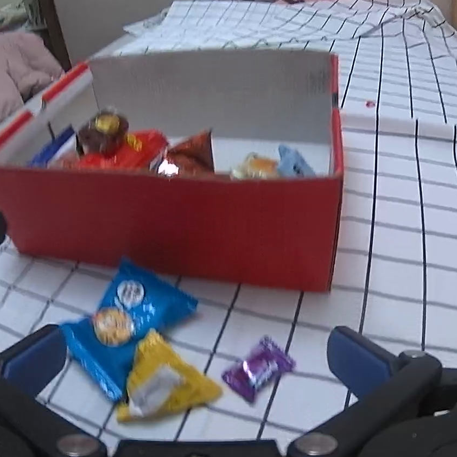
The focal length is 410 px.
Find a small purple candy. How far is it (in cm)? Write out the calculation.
Location: (258, 369)
Opposite edges: (245, 356), (269, 383)
Size in pixels = √((269 - 245)² + (383 - 356)²) = 36 px
Real size ≈ 2.3 cm
Distance = focal length · real size / size in pixels = 410 · 2.3 / 36 = 26.2 cm
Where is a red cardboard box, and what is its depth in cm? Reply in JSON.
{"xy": [164, 218], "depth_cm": 26.5}
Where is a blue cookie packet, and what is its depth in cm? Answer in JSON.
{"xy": [126, 315], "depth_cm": 26.0}
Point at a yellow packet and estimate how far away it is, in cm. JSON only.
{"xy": [166, 380], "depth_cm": 22.1}
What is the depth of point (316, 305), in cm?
28.0
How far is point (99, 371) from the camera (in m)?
0.245
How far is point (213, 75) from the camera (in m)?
0.402
